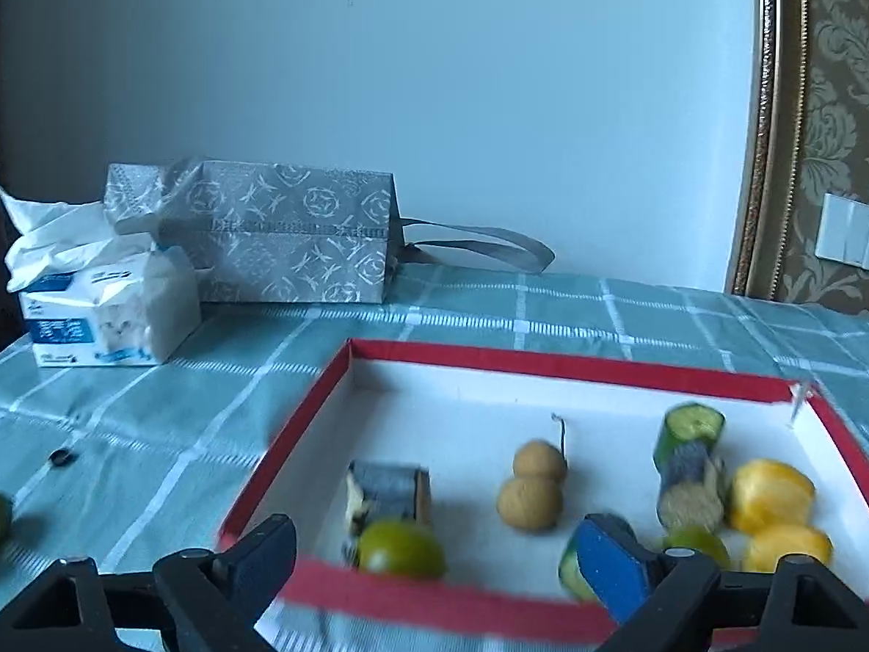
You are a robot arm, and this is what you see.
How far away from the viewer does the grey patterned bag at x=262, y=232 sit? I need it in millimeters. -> Maybe 461 mm.
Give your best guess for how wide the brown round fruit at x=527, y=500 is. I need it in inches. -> About 1.2 in across.
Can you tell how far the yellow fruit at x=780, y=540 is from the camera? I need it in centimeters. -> Approximately 19.0 cm.
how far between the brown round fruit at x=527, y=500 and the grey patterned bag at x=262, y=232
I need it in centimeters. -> Approximately 35.6 cm.
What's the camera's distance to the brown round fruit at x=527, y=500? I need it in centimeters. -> About 23.4 cm from the camera.
